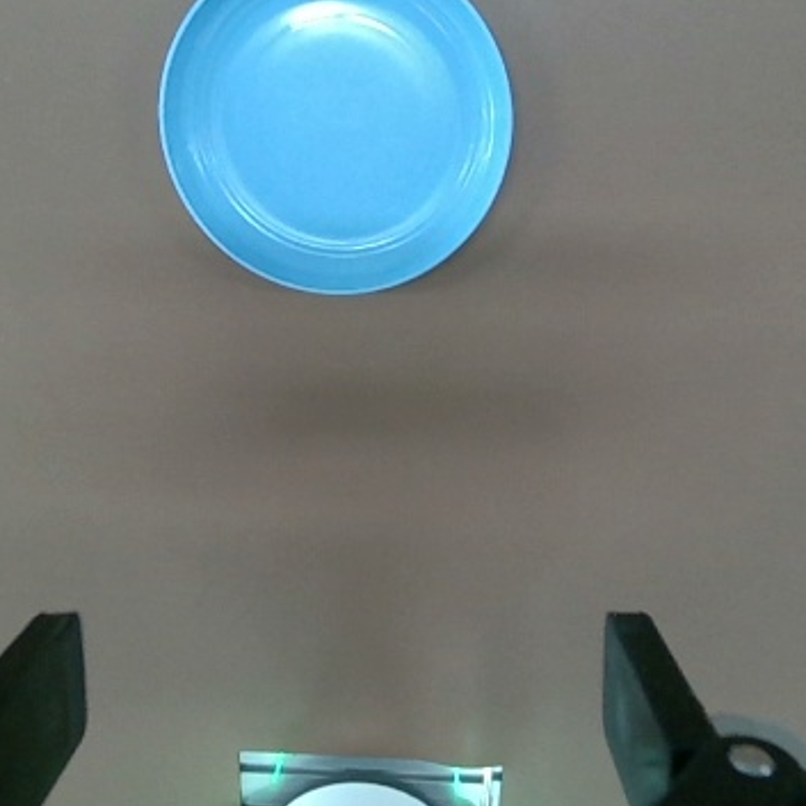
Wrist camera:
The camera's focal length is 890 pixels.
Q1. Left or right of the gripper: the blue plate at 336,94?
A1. Left.

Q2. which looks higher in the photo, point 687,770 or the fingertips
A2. The fingertips.

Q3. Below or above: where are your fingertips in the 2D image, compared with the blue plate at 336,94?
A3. Below.

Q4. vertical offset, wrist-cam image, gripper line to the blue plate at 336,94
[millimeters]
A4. Up by 148 millimeters.

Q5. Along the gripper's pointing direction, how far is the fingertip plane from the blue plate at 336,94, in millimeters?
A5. 357 millimeters.

